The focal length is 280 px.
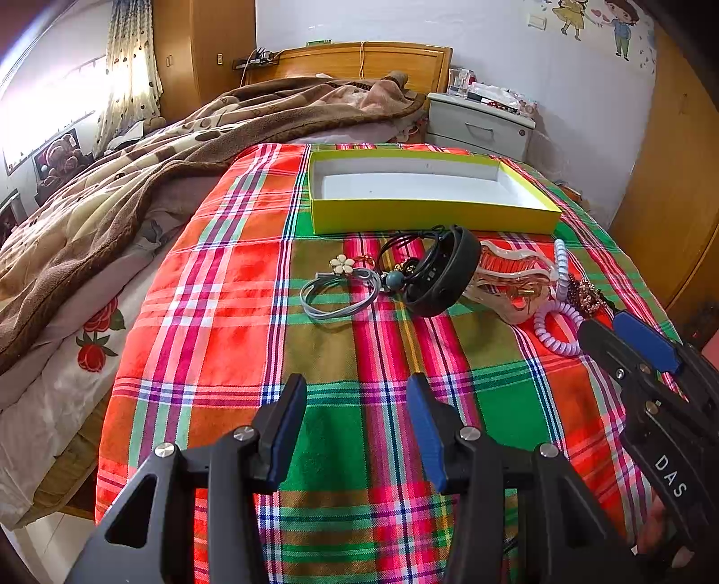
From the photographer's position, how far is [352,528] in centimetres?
9.5

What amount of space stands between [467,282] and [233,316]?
0.482 feet

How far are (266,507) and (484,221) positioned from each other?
28.3 cm

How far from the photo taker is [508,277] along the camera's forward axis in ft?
0.510

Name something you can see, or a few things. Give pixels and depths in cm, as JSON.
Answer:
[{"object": "teal bead", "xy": [396, 276], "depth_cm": 18.4}, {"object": "small cream flower", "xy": [342, 264], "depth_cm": 18.8}]

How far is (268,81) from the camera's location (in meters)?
1.026

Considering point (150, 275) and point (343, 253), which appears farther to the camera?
point (150, 275)

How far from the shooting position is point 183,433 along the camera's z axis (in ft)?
0.385

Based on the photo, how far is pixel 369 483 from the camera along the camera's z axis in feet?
0.363

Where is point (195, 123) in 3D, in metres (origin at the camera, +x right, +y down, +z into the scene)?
(-0.634, -0.734, 0.774)

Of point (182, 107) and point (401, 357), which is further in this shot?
point (182, 107)

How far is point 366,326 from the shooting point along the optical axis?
0.173 metres

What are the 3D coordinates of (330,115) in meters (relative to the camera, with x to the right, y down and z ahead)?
(-0.065, -0.514, 0.601)

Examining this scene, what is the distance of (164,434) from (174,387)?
0.097ft

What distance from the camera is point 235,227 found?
0.796ft

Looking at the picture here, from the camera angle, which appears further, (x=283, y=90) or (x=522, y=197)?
(x=283, y=90)

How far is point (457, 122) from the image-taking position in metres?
0.782

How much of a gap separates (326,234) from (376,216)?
0.153 ft
